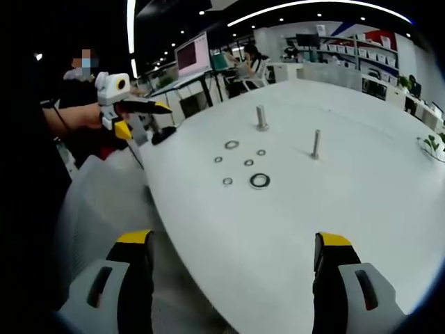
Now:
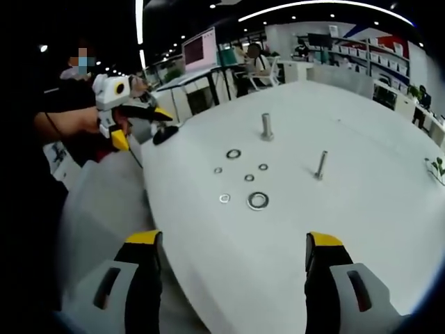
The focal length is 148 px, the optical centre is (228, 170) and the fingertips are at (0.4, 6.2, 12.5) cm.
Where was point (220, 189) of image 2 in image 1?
[222, 175]
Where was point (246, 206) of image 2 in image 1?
[248, 186]
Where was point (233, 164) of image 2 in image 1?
[232, 153]
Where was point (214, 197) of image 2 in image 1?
[216, 182]
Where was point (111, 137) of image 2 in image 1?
[114, 128]
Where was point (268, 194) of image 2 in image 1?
[269, 175]
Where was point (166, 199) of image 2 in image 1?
[169, 190]
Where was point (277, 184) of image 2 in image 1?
[276, 167]
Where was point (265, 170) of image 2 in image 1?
[263, 155]
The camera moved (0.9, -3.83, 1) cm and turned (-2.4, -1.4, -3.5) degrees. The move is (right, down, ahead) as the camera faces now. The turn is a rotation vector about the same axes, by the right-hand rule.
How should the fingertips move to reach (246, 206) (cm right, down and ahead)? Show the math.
In image 1: (248, 186)
Lens distortion: small
With the camera's turn undone = (248, 186) rotated by (2.4, 1.4, 3.5) degrees = (251, 181)
Disparity in y = 181 - 206 = -25 px
Pixels from centre = 181 - 170 = 11 px
Depth = (focal length · move down - pixels from centre · move ahead) / disparity = (148 · (-3.83) - 11 · 1) / (-25) = (-566.84 - 11) / (-25) = -577.84 / (-25) = 23.1 cm
Right of the camera ≈ 3.0 cm
Down from the camera ≈ 5.8 cm
From the fingertips = (right, down, depth) - fingertips = (3.0, 5.8, 23.1) - (0.4, 6.2, 12.5) = (2.6, -0.4, 10.6) cm
Between the fingers? no
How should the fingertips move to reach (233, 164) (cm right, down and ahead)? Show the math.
In image 1: (232, 153)
Lens distortion: small
With the camera's turn undone = (232, 153) rotated by (2.4, 1.4, 3.5) degrees = (237, 147)
Disparity in y = 147 - 164 = -17 px
Pixels from centre = 147 - 170 = -23 px
Depth = (focal length · move down - pixels from centre · move ahead) / disparity = (148 · (-3.83) - (-23) · 1) / (-17) = (-566.84 - (-23)) / (-17) = -543.84 / (-17) = 32.0 cm
Right of the camera = (x - centre x) · depth / focal length = (233 - 228) · 32.0 / 148 = 1.1 cm
Down from the camera = (y - centre y) · depth / focal length = (164 - 170) · 32.0 / 148 = -1.3 cm
From the fingertips = (right, down, depth) - fingertips = (1.1, -1.3, 32.0) - (0.4, 6.2, 12.5) = (0.7, -7.5, 19.5) cm
Between the fingers? no
